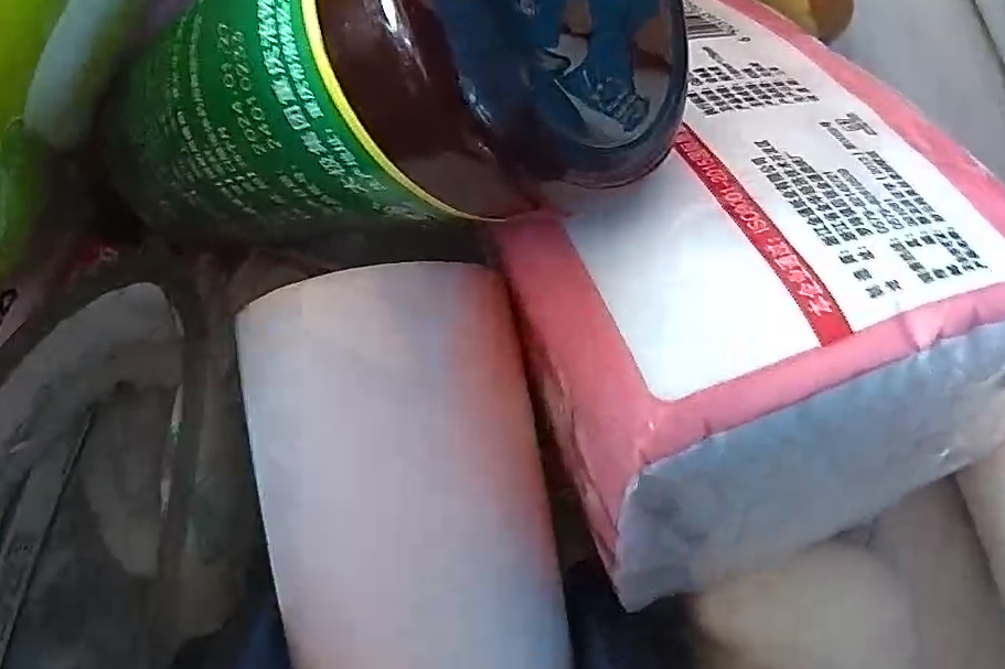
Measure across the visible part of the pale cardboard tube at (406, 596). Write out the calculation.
True span ≈ 3.8 cm
Opposite edges: (284, 617), (557, 571)
Span in the image = √((557 − 284)² + (617 − 571)²) = 277 px
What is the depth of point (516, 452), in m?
0.090
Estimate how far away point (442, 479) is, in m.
0.085
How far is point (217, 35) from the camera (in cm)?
6.7
